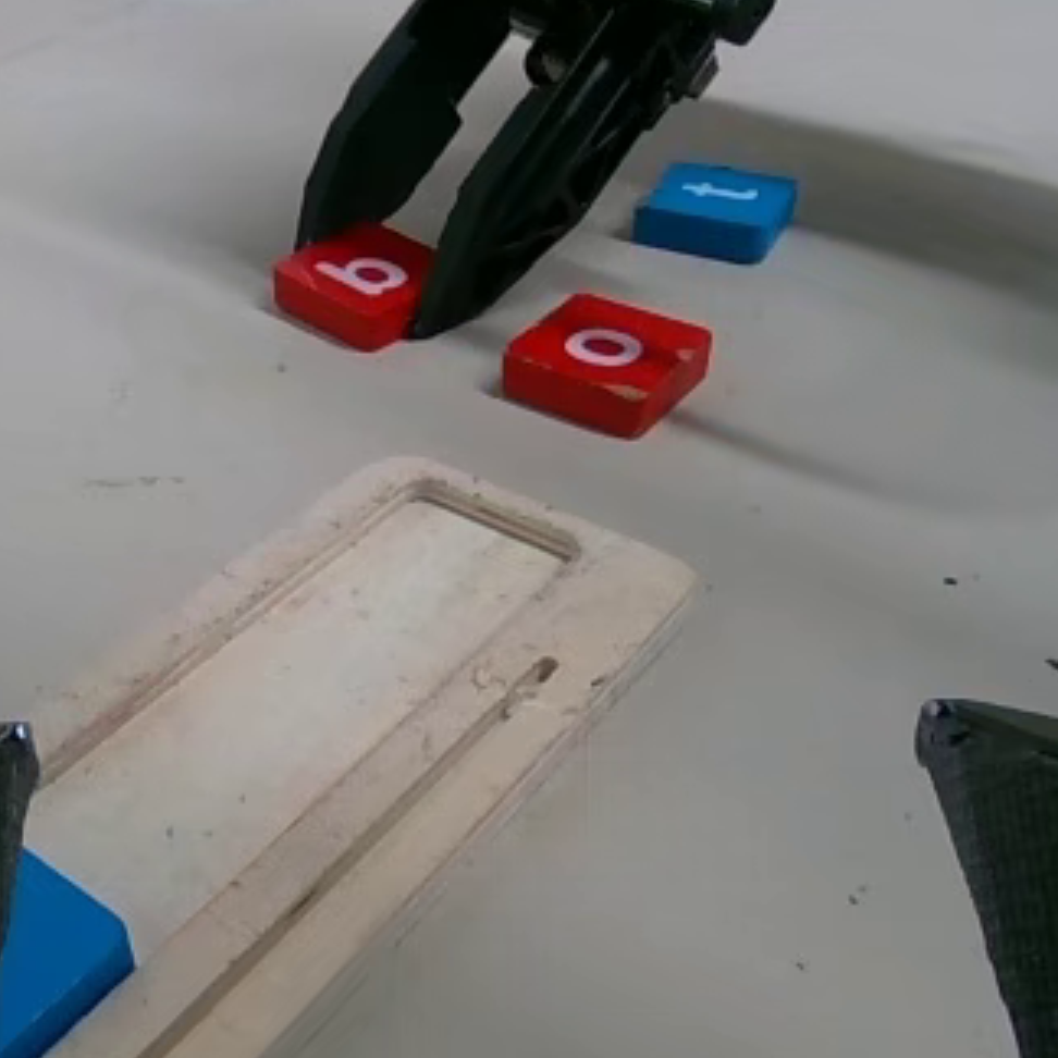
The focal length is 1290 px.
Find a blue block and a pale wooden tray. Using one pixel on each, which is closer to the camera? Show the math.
Blue block: pixel (720, 213), depth ≈ 28.3 cm
Pale wooden tray: pixel (272, 775), depth ≈ 17.3 cm
Comparison: 17.3 < 28.3
Closer to the camera: pale wooden tray
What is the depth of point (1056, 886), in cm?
8.4
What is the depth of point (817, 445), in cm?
23.0
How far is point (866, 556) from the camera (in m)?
0.21
